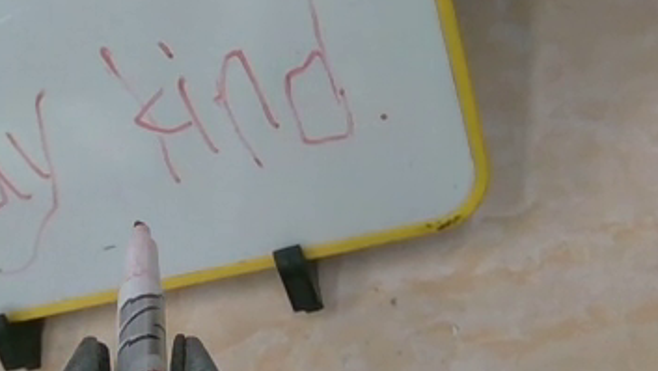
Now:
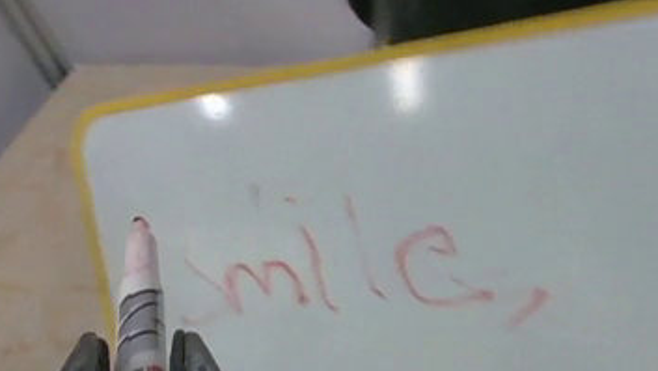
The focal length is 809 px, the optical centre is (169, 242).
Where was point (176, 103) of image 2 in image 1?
out of view
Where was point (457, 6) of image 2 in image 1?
out of view
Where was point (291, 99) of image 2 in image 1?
out of view
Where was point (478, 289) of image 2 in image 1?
out of view
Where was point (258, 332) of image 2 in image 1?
out of view
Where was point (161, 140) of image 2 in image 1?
out of view
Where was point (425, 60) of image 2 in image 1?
out of view
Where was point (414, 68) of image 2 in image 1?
out of view
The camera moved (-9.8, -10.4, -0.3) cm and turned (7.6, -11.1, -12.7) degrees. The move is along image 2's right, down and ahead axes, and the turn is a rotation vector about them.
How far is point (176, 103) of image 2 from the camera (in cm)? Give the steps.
Same point in image 1: out of view, so can't triangulate
Depth by eye: about 40.0 cm
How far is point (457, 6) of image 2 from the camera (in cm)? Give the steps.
Same point in image 1: out of view, so can't triangulate
Depth by eye: about 44.0 cm
